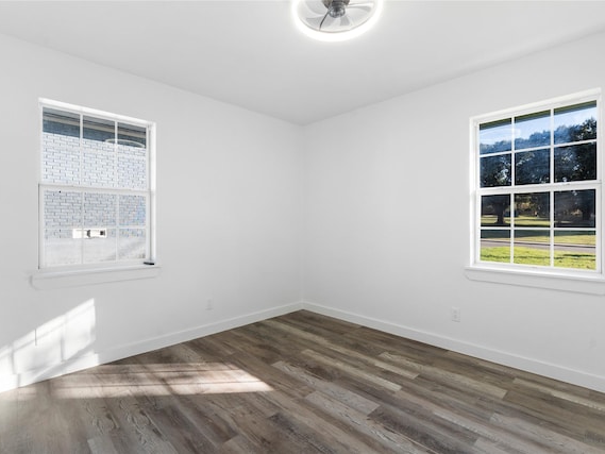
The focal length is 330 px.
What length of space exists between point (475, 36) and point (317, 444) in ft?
10.4

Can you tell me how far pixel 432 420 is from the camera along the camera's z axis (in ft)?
7.20

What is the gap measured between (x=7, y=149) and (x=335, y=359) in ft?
10.8

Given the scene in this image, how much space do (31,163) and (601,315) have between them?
4724mm

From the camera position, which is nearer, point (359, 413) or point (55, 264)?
point (359, 413)

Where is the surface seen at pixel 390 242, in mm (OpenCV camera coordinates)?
(1045, 189, 3868)

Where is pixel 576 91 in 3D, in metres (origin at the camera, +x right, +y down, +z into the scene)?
(2.23, -1.10, 2.67)

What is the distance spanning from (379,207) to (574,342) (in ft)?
7.15

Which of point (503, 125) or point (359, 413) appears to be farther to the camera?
point (503, 125)

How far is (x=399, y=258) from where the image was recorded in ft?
12.4

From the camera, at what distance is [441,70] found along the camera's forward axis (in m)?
3.15

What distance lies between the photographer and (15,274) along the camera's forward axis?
2.57 meters

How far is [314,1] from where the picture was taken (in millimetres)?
2161

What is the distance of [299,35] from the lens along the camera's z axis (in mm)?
2559

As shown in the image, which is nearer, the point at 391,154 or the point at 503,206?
the point at 503,206

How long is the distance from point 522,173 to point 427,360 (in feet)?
6.45

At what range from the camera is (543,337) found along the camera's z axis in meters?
2.82

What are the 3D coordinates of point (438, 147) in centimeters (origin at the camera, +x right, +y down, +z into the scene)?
(143, -84, 344)

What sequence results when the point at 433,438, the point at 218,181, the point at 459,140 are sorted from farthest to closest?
the point at 218,181 > the point at 459,140 > the point at 433,438

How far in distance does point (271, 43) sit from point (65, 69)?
5.95 ft

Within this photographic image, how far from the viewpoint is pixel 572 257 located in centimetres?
280

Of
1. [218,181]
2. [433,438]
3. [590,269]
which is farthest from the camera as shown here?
[218,181]

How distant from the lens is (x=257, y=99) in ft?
12.7
